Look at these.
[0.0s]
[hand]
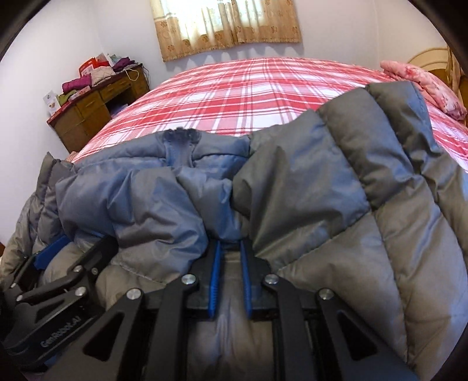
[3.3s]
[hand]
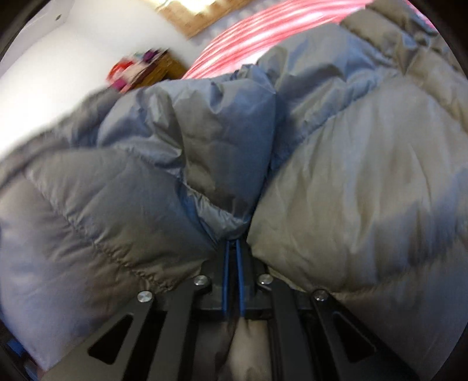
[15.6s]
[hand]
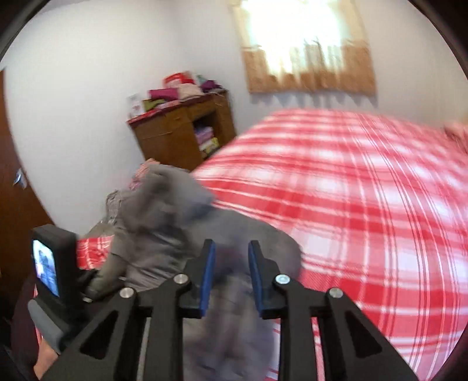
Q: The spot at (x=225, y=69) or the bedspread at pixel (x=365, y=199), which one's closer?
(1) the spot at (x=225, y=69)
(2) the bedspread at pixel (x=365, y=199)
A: 2
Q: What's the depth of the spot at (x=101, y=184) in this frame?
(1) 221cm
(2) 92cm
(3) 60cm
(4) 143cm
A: 4
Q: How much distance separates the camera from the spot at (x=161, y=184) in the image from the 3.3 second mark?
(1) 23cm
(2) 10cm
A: 2
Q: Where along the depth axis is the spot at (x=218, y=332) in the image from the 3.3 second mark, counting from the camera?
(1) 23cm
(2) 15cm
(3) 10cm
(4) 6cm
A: 4
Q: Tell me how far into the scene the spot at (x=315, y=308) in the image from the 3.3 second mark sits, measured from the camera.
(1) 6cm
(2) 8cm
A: 1
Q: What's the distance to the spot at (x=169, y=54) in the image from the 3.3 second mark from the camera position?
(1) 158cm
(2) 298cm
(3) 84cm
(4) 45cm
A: 1
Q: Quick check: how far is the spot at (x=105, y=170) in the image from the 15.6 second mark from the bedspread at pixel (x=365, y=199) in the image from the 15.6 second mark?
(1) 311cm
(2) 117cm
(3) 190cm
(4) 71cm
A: 3
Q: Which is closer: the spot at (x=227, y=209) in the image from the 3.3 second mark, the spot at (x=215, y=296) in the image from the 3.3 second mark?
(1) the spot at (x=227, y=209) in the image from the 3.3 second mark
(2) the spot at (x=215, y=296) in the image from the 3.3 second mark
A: 2
